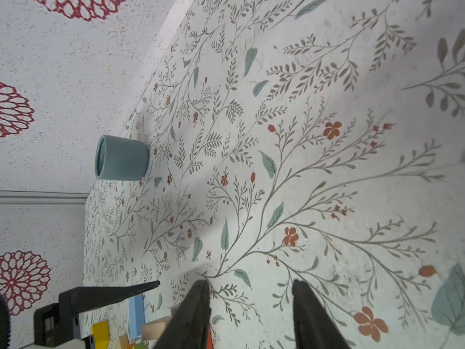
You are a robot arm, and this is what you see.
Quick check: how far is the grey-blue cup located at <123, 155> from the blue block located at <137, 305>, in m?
Approximately 0.239 m
